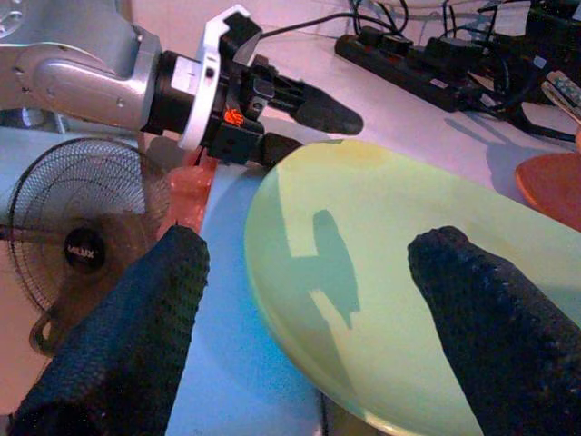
Report the depth value at the surface at (468, 228). Answer in cm. Just the number.
Answer: 25
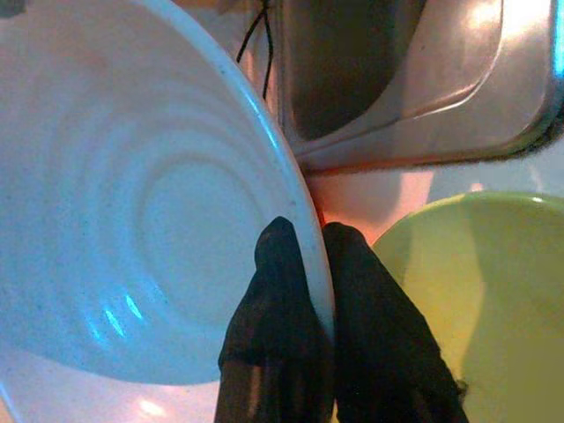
Report the depth value at the bowl at (150, 220). Answer in cm. Just the number.
Answer: 15
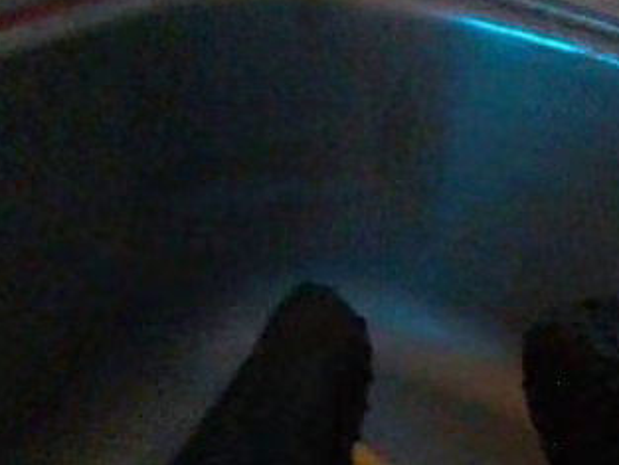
Report the depth value at the surface at (82, 60). Answer in cm. Just the number.
Answer: 25
